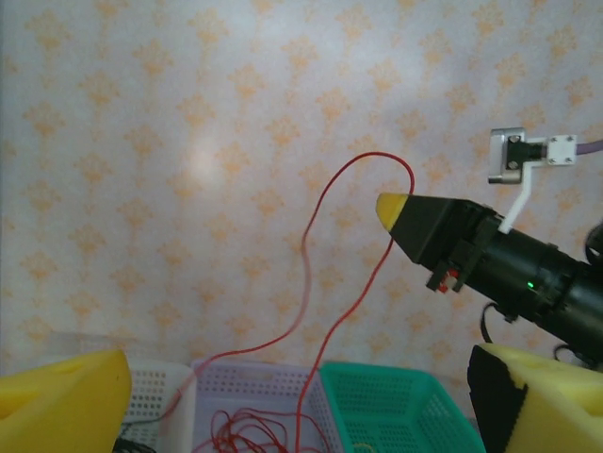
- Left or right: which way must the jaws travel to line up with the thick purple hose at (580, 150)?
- right
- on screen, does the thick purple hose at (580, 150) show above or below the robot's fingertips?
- above
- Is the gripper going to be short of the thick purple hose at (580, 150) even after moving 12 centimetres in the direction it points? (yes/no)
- yes
